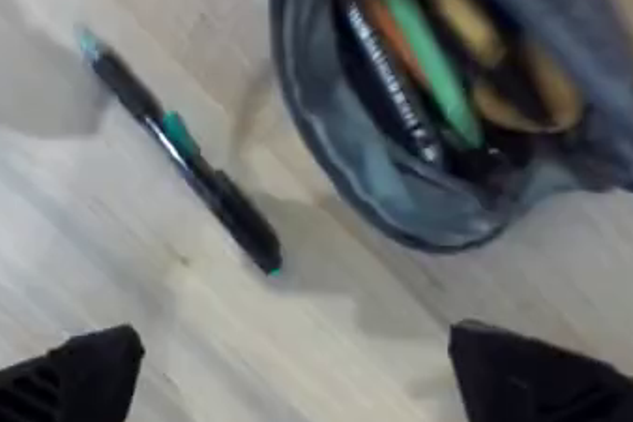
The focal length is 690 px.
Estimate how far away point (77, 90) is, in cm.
33.1
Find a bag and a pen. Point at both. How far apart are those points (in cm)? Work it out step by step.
Bag: pixel (442, 211), depth ~ 25.7 cm
Pen: pixel (210, 182), depth ~ 32.9 cm
Offset across the image ~ 9.8 cm
Depth offset = 32.9 - 25.7 = 7.2 cm
Straight-line distance = sqrt(offset across the image**2 + depth offset**2) = sqrt(9.8**2 + 7.2**2) = 12.2 cm
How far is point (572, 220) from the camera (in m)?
0.305
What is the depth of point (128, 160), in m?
0.340
